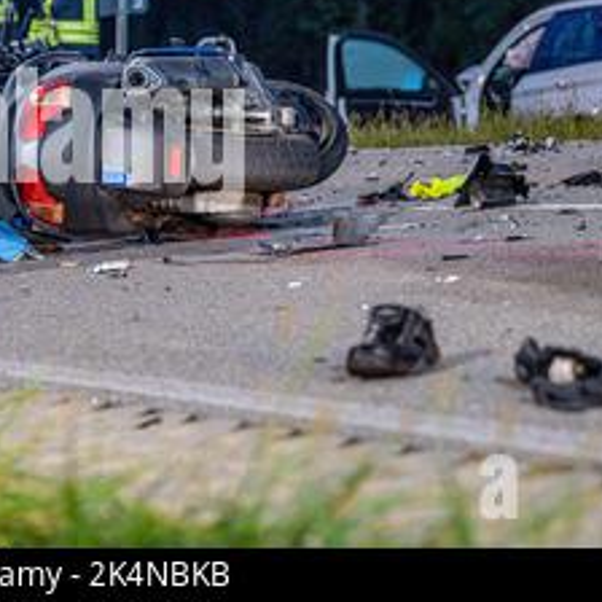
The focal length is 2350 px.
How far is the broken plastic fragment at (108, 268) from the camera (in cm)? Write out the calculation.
Opposite edges: (90, 270), (132, 267)
True span ≈ 17.4 cm
Apparent span = √((132 − 90)² + (270 − 267)²) = 42 px
Distance from the camera = focal length × true span / apparent span = 2350 × 17.4 / 42 = 973.6 cm
